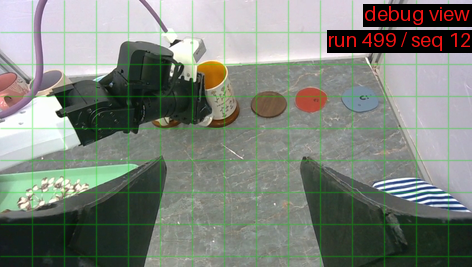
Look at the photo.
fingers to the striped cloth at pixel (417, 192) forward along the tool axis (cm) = 10.9
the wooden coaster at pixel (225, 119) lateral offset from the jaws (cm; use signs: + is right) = -2.1
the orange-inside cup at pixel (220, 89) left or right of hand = left
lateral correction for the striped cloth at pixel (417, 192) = right
